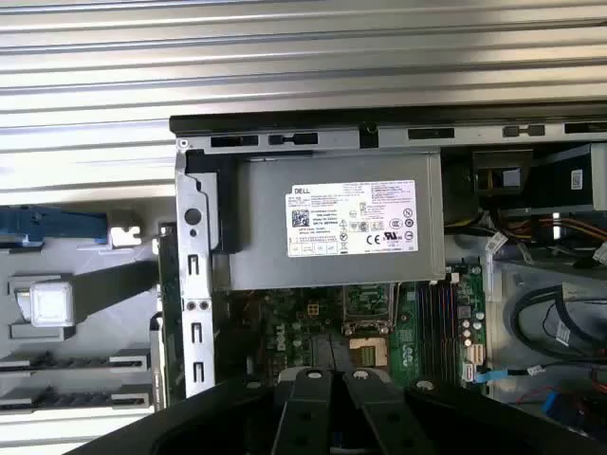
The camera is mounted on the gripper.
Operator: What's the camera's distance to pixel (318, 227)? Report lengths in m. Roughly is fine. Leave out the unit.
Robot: 0.22
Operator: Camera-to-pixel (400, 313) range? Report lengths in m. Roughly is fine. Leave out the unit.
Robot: 0.37
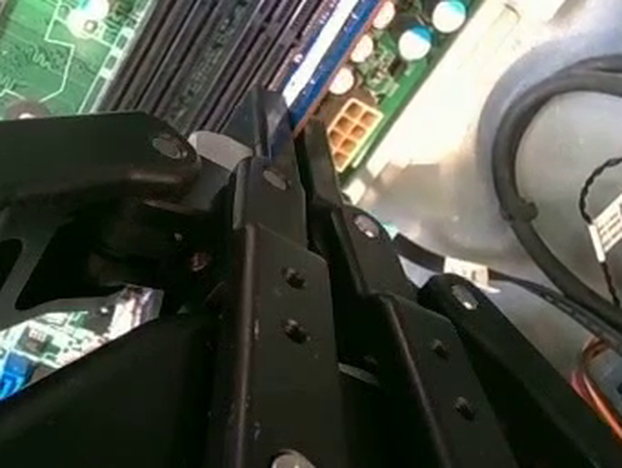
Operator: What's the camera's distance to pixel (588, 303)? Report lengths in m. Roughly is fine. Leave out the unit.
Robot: 0.22
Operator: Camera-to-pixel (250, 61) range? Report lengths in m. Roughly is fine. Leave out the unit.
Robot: 0.17
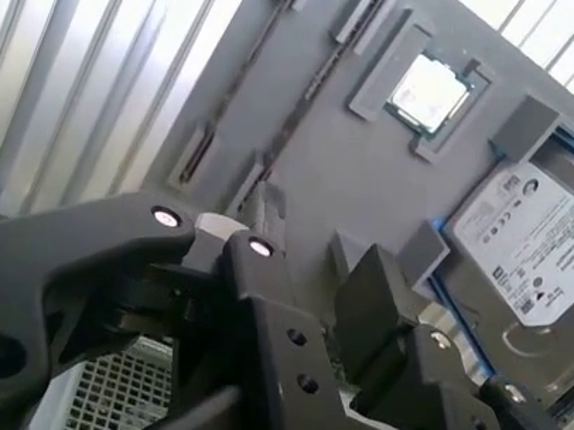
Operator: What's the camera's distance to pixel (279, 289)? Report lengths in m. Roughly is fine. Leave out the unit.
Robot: 0.10
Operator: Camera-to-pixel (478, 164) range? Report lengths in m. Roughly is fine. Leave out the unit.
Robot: 0.34
